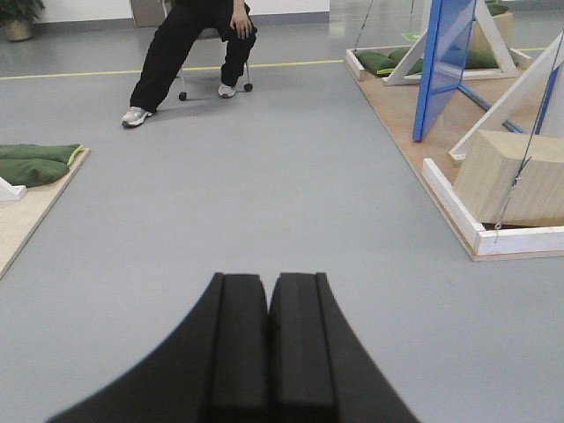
(1) Given the spot at (442, 150) and the spot at (245, 56), return the one closer to the camera.
Solution: the spot at (442, 150)
(2) How far away from the viewer does the spot at (45, 236) sit in meters?
Solution: 1.65 meters
(3) For the spot at (319, 225) and the spot at (137, 404), whose distance to the camera is larger?
Solution: the spot at (319, 225)
